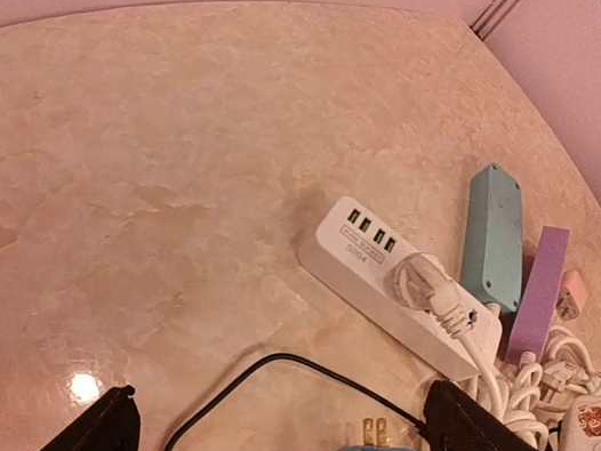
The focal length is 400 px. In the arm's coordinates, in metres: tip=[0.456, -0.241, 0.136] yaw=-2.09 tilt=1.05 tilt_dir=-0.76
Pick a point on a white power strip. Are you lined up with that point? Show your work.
White power strip: at (354, 250)
Going straight down, the gripper lands at: (194, 418)
Gap right in the picture ≈ 0.090 m
Gap up in the picture ≈ 0.101 m
Picture right, in the arm's axes = (cos(yaw), sin(yaw)) = (cos(-2.09), sin(-2.09)) = (-0.496, -0.868)
Picture up, in the arm's axes = (-sin(yaw), cos(yaw)) = (0.868, -0.496)
Move = gap right × picture right + gap up × picture up = 0.090 × (-0.496, -0.868) + 0.101 × (0.868, -0.496) = (0.043, -0.128) m
Goal = tip + move = (0.456, -0.241) + (0.043, -0.128) = (0.499, -0.369) m
Distance to move = √(0.043² + (-0.128)²) = 0.135 m
Lined up (within 0.02 m)? 0.135 ≥ 0.02, so no
